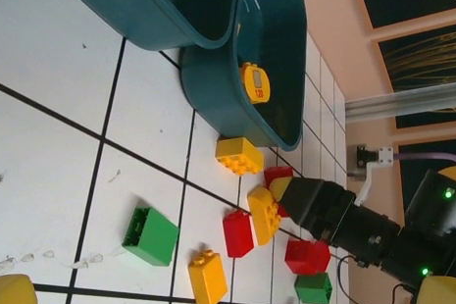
If a tool sweeps the small yellow brick seen at 236,153 leftward in the camera image, does the small yellow brick seen at 236,153 get closer to the green brick seen at 151,236?
yes
Which vertical line of a 3x3 composition grid lies farther from the green brick seen at 151,236: right or left?
right
